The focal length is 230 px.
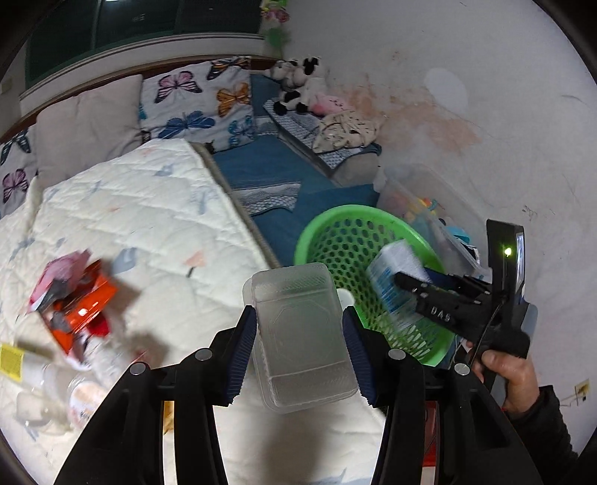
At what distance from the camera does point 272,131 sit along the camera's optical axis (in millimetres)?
1177

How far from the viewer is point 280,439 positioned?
0.15 metres

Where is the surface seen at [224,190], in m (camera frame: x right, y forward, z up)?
(-0.119, 0.351, 0.102)

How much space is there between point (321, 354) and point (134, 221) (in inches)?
11.75

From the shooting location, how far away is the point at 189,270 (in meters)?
0.24

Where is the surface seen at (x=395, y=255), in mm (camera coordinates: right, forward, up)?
(121, 267, -2)

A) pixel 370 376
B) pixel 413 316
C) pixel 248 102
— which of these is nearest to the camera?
pixel 370 376

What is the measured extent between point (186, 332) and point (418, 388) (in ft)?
0.68

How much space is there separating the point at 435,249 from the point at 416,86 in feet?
2.18

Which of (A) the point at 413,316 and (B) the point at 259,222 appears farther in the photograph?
(B) the point at 259,222

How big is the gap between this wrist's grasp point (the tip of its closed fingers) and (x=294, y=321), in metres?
0.01

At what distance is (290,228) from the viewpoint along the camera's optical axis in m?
0.72

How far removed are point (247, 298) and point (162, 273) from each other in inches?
5.78

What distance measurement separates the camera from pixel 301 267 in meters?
0.16

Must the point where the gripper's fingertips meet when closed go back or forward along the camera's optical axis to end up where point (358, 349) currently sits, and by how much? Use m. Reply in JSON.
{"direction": "back", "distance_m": 0.043}

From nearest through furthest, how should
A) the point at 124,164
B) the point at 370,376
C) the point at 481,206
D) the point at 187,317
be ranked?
the point at 370,376, the point at 187,317, the point at 124,164, the point at 481,206

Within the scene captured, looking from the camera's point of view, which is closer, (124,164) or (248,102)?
(124,164)

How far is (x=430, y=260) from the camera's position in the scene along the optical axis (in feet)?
1.15

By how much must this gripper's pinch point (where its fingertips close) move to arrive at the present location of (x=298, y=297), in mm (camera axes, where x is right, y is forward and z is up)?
(1, 16, 6)

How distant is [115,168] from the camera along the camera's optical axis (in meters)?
0.33

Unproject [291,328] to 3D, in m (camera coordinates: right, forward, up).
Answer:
(-0.004, 0.136, -0.046)

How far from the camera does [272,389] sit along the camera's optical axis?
120mm

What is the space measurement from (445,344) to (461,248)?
0.34 m

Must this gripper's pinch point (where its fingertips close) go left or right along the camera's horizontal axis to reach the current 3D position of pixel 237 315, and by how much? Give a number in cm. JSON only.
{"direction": "left", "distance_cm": 6.0}

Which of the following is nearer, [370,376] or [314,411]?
[370,376]

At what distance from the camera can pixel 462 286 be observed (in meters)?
0.22

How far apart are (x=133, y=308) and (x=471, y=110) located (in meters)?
1.02
